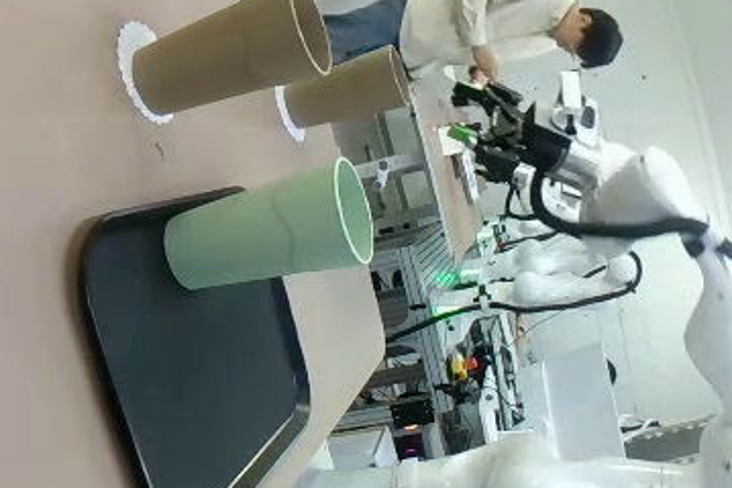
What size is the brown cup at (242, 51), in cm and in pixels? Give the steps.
True span ≈ 16.9 cm
Edges: (140, 91), (322, 21)
Span in the image = √((322 − 140)² + (91 − 21)²) = 195 px
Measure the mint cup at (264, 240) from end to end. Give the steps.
True span ≈ 17.3 cm
Edges: (172, 273), (368, 205)
Span in the image = √((368 − 172)² + (273 − 205)²) = 207 px
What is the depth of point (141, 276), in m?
0.567
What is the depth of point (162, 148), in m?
0.639
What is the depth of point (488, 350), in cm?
287.8
